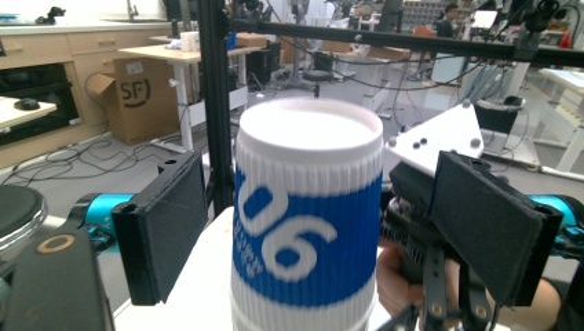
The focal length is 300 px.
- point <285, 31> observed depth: 105.2 cm
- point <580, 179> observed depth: 230.7 cm
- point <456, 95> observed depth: 292.4 cm
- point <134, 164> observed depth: 212.7 cm
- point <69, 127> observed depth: 230.2 cm
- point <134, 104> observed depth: 231.5 cm
